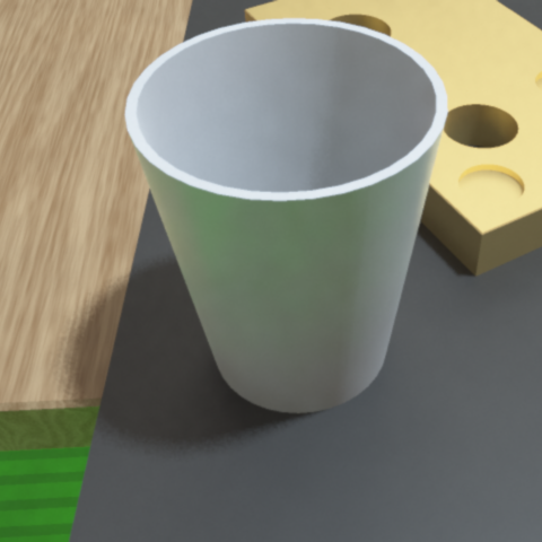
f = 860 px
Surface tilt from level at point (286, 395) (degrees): 83
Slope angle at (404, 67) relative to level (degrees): 82
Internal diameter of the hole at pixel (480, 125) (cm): 3
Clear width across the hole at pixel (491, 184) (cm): 3
